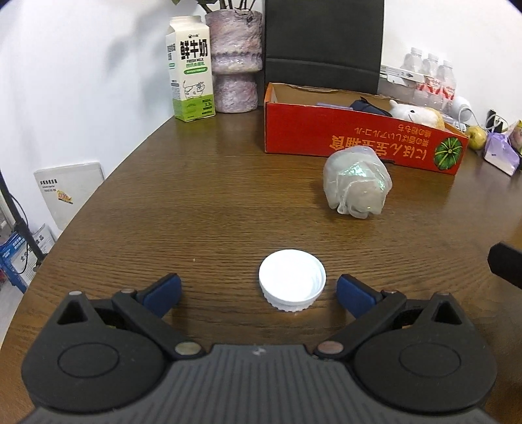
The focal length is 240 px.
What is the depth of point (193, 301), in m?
0.149
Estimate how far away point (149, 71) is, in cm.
53.7
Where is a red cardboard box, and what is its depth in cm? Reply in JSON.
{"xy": [330, 134], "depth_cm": 29.9}
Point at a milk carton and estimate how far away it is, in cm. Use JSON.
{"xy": [190, 70], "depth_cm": 40.8}
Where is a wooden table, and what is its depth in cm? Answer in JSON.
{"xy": [212, 201], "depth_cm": 23.9}
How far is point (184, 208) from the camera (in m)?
0.230
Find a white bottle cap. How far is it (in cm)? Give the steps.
Pixel: (293, 280)
Opposite edges: (258, 280), (326, 280)
Span in pixels = 326 - 258 = 68 px
Physical span ~ 4.1 cm
Distance from the camera = focal length * physical span / span in pixels = 240 * 4.1 / 68 = 14.5 cm
